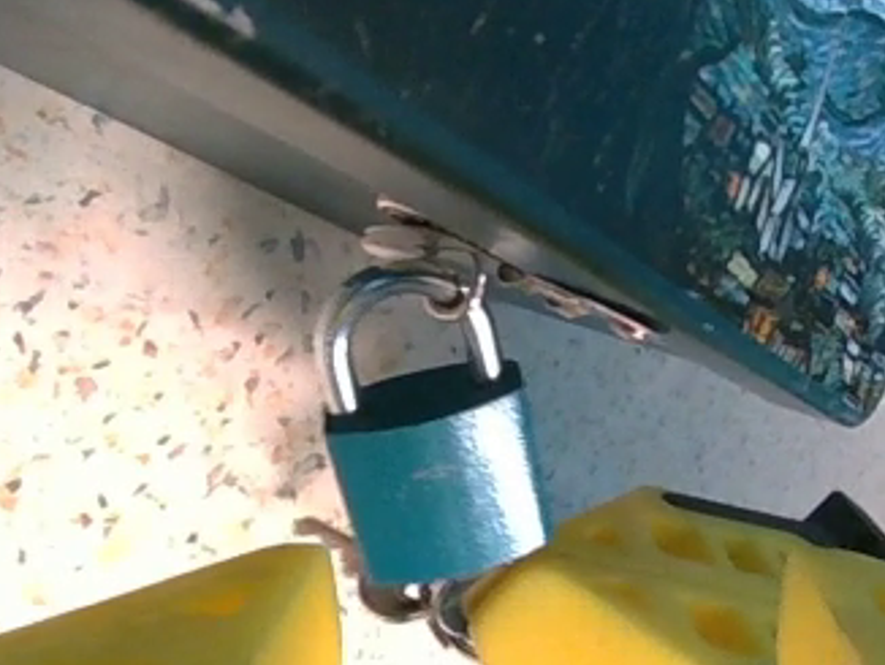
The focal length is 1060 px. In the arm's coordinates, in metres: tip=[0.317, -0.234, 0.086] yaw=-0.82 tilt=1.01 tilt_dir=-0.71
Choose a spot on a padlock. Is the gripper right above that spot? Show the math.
Padlock: at (430, 446)
Going straight down, the gripper lands at: (53, 367)
Gap right in the picture ≈ 0.018 m
Gap up in the picture ≈ -0.006 m
Picture right, in the arm's axes = (cos(yaw), sin(yaw)) = (cos(-0.82), sin(-0.82)) = (0.682, -0.731)
Picture up, in the arm's axes = (-sin(yaw), cos(yaw)) = (0.731, 0.682)
Move = gap right * picture right + gap up * picture up = 0.018 * (0.682, -0.731) + (-0.006) * (0.731, 0.682) = (0.008, -0.017) m
Target = tip + move = (0.317, -0.234) + (0.008, -0.017) = (0.325, -0.251) m
Distance to move = sqrt(0.008^2 + (-0.017)^2) = 0.019 m
Lined up (within 0.02 m)? 0.019 < 0.02, so yes
